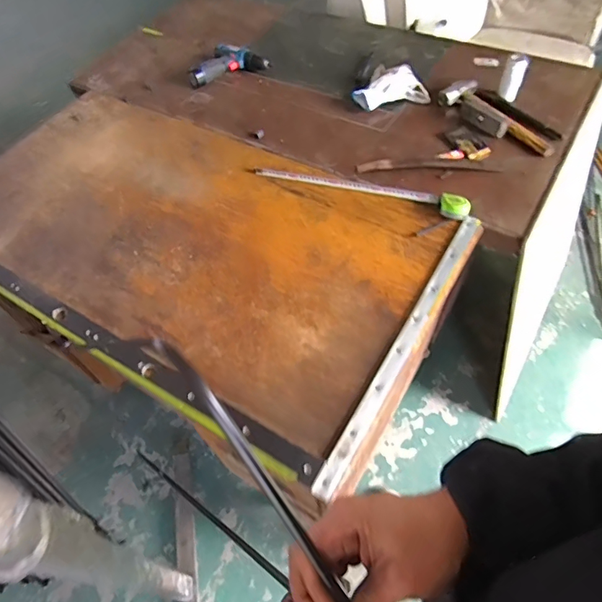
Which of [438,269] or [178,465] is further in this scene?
[178,465]

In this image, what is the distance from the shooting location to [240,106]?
126.0 cm

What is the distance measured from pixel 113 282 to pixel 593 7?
216.0 cm

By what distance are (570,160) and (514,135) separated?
86.3 cm

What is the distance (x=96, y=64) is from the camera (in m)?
1.462

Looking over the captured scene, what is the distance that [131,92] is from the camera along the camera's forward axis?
1338mm

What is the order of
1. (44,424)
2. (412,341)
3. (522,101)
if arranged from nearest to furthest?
(412,341) < (522,101) < (44,424)

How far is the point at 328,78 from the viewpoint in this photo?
1.325 metres

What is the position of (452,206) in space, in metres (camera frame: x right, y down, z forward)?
(0.313, -0.194, 0.951)

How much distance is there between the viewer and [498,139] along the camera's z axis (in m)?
1.089

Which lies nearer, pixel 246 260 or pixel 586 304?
pixel 246 260

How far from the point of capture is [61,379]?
5.447 feet

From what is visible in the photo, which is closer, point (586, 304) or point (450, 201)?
point (450, 201)

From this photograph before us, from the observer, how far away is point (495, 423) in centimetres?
147.2

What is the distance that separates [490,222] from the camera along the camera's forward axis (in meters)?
0.957

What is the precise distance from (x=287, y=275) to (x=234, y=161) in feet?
1.281

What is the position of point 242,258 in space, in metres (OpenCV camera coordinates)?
(-0.126, -0.090, 0.957)

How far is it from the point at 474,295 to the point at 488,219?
71.9cm

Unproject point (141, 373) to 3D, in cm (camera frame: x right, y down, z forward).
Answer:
(-29.3, 13.3, 80.9)

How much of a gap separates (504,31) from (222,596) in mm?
2548

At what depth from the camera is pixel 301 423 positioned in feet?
2.438

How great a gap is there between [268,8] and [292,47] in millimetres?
205

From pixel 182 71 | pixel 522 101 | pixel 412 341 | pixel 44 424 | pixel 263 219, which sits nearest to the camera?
pixel 412 341
